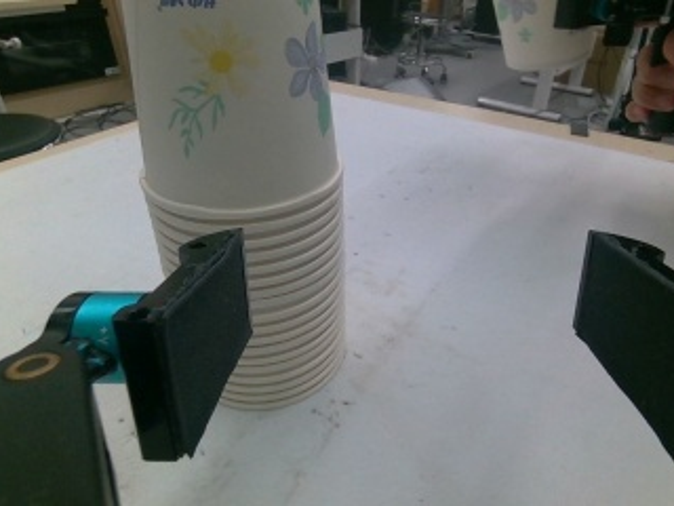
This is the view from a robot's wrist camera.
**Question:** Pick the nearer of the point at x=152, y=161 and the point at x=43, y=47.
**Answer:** The point at x=152, y=161

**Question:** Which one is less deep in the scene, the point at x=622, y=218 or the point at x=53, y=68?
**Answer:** The point at x=622, y=218

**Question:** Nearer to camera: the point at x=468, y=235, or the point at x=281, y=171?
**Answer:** The point at x=281, y=171

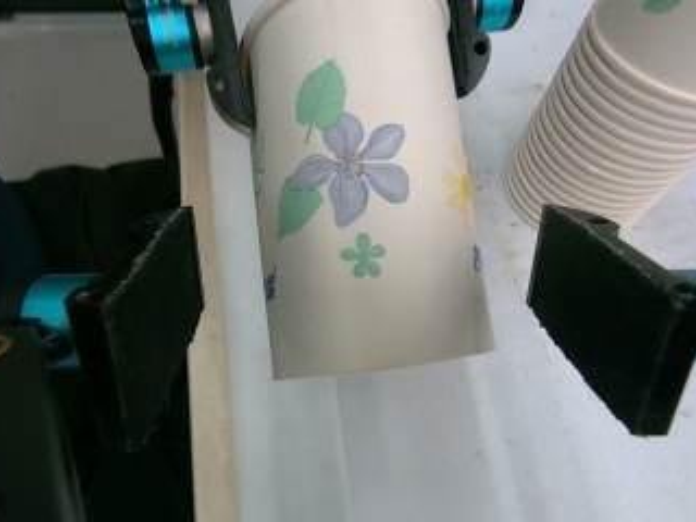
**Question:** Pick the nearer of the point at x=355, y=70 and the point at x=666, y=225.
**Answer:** The point at x=355, y=70

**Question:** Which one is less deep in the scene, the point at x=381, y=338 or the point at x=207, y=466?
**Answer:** The point at x=381, y=338

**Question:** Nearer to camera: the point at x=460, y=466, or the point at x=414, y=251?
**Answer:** The point at x=414, y=251

